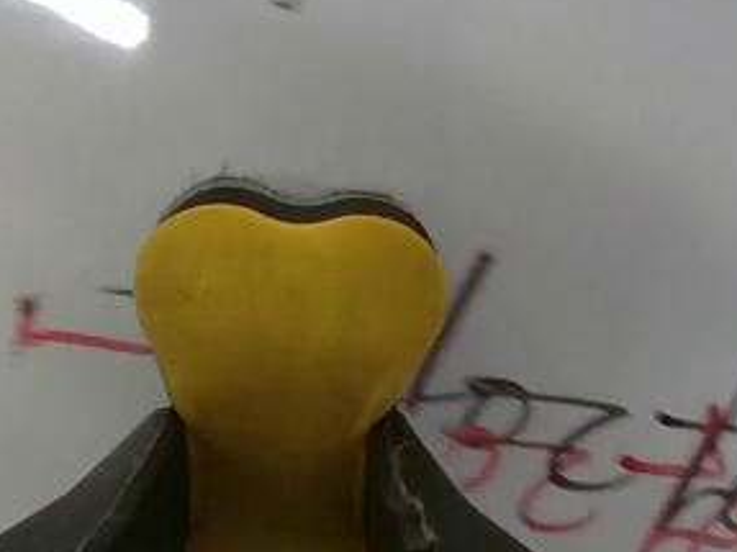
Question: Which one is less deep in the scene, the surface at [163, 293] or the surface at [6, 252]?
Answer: The surface at [163, 293].

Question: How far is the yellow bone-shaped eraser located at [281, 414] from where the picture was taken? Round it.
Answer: 13 cm.

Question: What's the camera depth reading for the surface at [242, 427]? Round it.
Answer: 13 cm.

